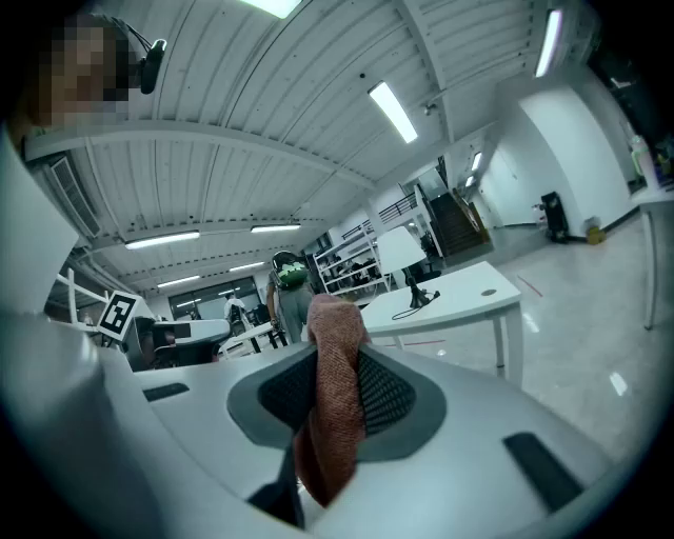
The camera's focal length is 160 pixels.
Between the surface at <219, 151> and the lamp seen at <399, 252>, the one more in the foreground is the lamp seen at <399, 252>.
A straight line from the lamp seen at <399, 252> to the surface at <421, 135> would be 3.18 m long.
The image puts the surface at <420, 150> at a depth of 2.75 m.
The estimated distance from the surface at <219, 151> to the surface at <420, 150> is 3.64 m.
Looking through the camera, the surface at <191, 255> is about 3.15 m away.
As the crow flies, the surface at <281, 147> to the surface at <289, 221> is 2.31 m.
